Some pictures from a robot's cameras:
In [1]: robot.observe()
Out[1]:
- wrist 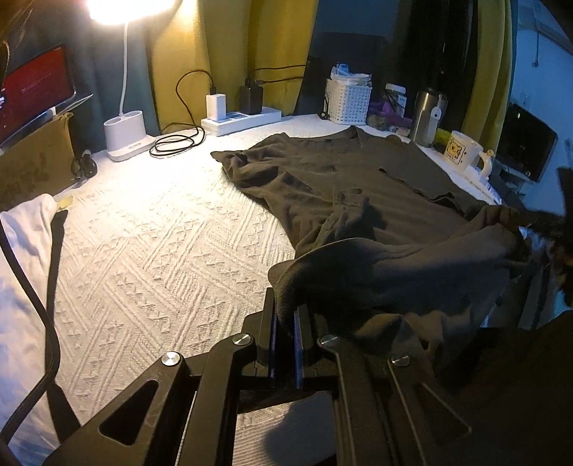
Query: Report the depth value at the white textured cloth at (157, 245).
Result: 20.7 centimetres
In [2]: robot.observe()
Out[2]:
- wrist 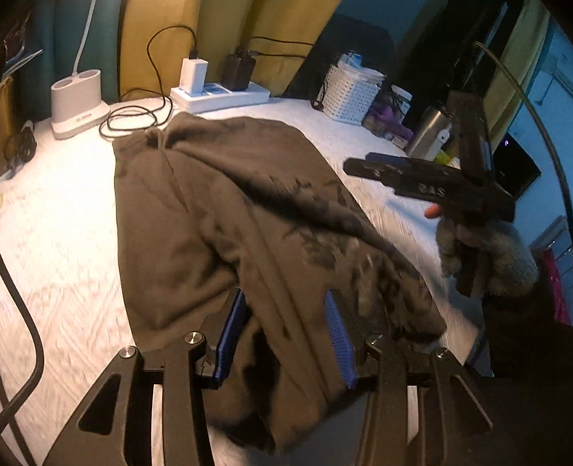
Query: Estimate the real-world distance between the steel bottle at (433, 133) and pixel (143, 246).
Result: 56.6 centimetres
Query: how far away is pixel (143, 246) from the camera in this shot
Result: 15.2 centimetres
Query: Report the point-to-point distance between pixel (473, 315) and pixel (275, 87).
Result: 57.1 centimetres
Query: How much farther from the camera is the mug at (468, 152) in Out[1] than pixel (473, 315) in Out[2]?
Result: 14.8 centimetres
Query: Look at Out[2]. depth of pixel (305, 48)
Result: 34.7 centimetres
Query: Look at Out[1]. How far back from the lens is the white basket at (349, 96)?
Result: 48.4 centimetres
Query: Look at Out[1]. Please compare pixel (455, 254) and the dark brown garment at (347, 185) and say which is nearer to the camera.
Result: pixel (455, 254)
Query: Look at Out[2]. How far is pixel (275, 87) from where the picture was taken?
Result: 42.9 centimetres
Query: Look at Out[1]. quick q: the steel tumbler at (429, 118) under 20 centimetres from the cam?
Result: no
